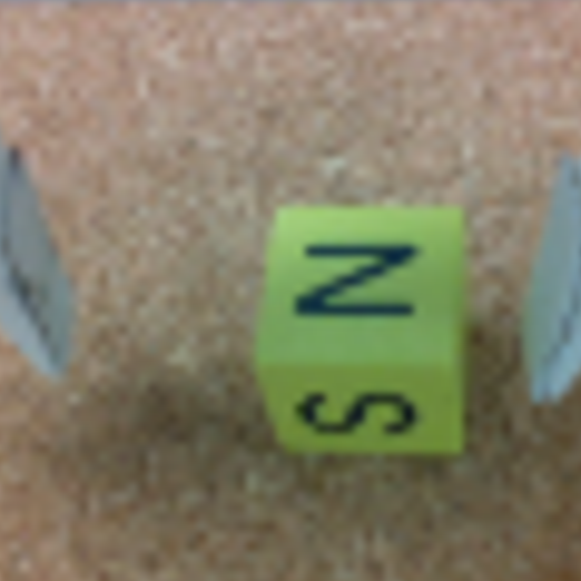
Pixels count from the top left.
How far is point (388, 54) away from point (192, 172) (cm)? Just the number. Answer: 5.8
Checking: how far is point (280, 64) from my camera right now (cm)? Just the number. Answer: 26.0
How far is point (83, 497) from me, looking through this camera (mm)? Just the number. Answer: 196
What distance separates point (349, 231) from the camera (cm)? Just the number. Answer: 18.2
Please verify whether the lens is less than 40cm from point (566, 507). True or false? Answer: true
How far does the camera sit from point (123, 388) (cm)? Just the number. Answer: 21.0
